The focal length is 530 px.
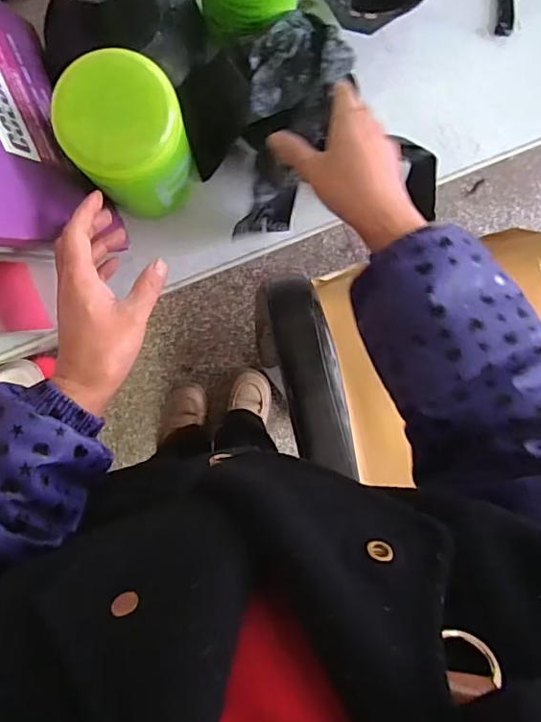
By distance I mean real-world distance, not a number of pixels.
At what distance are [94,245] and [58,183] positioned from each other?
7.5 cm

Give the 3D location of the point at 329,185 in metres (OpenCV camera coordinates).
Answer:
(0.042, -0.127, 0.378)

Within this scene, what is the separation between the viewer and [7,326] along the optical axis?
1.416ft

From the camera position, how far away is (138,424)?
4.161ft

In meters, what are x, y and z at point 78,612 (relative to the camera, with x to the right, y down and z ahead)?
(-0.074, 0.096, 0.208)

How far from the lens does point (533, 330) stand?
34.0 centimetres

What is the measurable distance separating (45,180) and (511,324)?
360 mm

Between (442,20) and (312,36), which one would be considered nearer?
(312,36)

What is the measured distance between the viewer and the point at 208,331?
1.263m

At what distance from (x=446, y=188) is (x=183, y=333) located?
0.712 metres

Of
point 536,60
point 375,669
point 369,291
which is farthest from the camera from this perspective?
point 536,60

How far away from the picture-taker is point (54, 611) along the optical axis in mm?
207

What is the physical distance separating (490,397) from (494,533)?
101mm

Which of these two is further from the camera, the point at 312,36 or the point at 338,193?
the point at 312,36

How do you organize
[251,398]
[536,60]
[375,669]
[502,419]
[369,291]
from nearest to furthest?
[375,669] → [502,419] → [369,291] → [536,60] → [251,398]

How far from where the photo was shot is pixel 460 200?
127.8cm

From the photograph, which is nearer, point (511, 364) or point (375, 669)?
point (375, 669)

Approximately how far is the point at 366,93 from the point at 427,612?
19.26 inches

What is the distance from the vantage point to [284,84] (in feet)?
1.515

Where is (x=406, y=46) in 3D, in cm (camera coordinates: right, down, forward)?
(13.8, -32.1, 52.9)

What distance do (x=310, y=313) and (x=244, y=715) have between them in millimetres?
469

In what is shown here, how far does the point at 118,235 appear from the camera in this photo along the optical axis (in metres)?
0.413

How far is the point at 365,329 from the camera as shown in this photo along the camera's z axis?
1.248 ft
